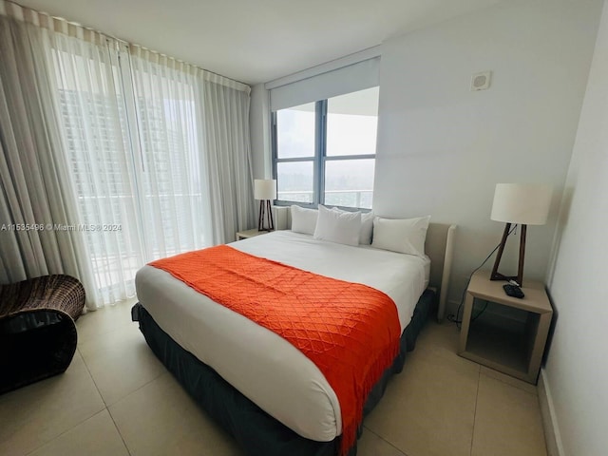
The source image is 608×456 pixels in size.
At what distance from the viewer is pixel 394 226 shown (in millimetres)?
2250

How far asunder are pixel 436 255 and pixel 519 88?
56.1 inches

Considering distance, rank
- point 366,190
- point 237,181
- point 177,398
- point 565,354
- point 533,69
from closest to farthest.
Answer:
point 565,354 < point 177,398 < point 533,69 < point 366,190 < point 237,181

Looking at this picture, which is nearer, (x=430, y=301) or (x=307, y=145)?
(x=430, y=301)

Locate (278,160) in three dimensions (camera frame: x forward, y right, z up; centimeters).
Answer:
(368, -39, 104)

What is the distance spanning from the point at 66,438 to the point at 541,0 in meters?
3.93

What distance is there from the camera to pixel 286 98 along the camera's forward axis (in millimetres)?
3244

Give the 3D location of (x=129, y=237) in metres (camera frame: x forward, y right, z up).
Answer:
(2.56, -1.86, -0.11)

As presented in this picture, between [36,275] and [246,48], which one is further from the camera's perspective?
[246,48]

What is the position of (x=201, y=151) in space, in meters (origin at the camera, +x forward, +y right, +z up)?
(3.08, -1.31, 0.98)

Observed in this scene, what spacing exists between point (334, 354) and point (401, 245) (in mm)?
1471

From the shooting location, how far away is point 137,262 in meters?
2.65

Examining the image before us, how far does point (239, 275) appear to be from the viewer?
66.2 inches

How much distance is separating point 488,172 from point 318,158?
184cm

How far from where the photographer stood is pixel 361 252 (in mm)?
2180

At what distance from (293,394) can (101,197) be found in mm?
2576

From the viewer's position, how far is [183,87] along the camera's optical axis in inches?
111

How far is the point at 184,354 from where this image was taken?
4.73ft

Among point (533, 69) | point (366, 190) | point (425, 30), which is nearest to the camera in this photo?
point (533, 69)

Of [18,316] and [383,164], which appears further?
[383,164]

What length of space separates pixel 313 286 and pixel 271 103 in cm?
297

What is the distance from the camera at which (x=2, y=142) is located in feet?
6.00

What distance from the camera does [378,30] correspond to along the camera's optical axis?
216 centimetres
